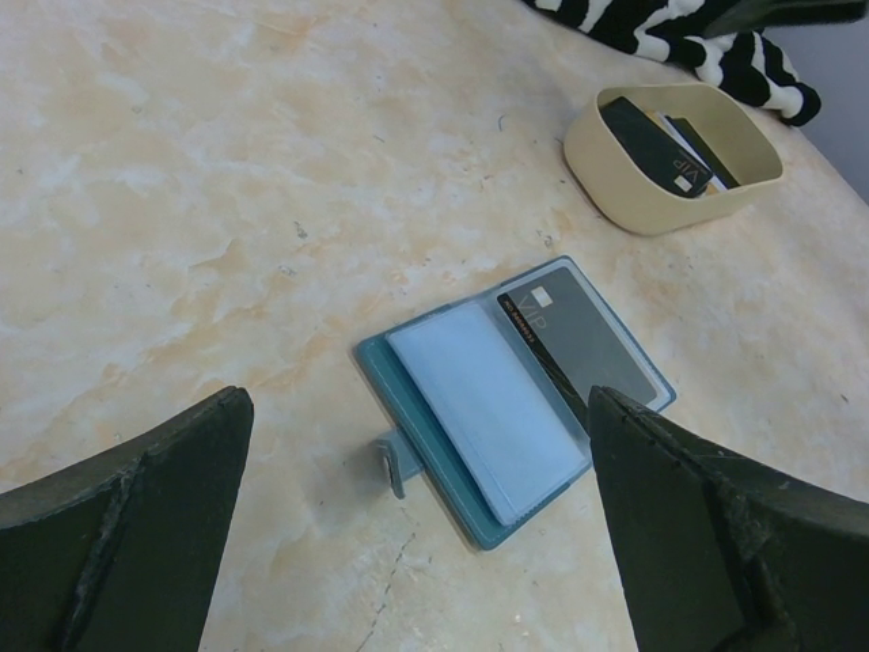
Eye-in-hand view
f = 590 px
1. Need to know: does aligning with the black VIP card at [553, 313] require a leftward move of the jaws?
No
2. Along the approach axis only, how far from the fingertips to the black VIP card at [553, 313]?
12.3 cm
